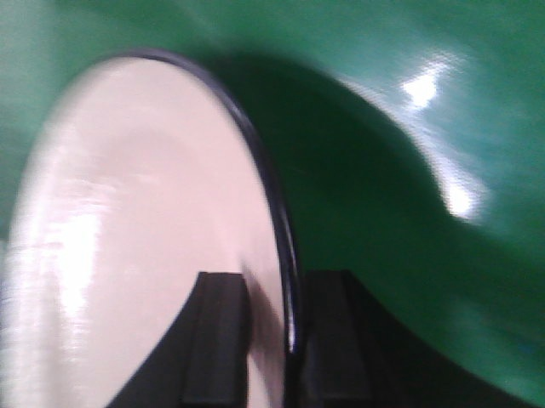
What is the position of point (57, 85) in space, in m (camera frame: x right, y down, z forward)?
(-0.138, -0.068, 0.272)

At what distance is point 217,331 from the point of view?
0.084 metres

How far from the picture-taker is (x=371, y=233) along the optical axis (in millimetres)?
150

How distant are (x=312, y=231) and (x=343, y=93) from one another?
0.177 ft

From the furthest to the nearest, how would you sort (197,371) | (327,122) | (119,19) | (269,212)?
(119,19) → (327,122) → (269,212) → (197,371)

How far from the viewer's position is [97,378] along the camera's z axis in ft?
0.669

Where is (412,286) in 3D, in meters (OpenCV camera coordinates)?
(0.047, 0.032, 0.142)

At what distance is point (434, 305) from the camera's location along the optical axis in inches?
5.46

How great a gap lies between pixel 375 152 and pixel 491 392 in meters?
0.095

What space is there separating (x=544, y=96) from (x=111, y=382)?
205 mm

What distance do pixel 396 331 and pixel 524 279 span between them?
0.207ft

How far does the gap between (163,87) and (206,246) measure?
0.185 ft

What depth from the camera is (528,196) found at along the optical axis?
12.1 cm

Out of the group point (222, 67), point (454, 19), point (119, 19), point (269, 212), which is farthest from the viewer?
point (119, 19)

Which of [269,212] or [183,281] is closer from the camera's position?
[269,212]

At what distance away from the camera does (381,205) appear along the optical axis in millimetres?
147

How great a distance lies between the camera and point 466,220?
0.429ft

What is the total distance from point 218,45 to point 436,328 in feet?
0.469

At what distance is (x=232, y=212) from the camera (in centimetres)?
12.9

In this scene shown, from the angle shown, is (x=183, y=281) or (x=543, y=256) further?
(x=183, y=281)

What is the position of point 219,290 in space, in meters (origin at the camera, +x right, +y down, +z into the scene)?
(-0.012, 0.023, 0.099)

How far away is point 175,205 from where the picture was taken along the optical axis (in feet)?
0.518
